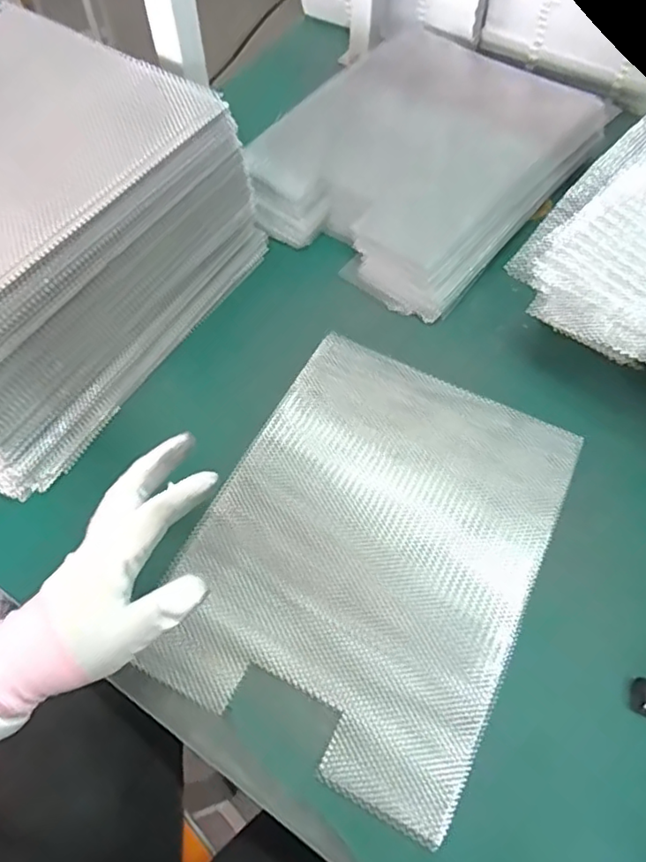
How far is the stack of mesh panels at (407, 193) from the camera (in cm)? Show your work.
Opposite edges: (588, 94), (387, 308)
Actual size ≈ 32.0 cm
Apparent size = √((588 - 387)² + (308 - 94)²) = 294 px
Focal length ≈ 600 px
Depth = focal length · actual size / apparent size = 600 · 32.0 / 294 = 65.3 cm
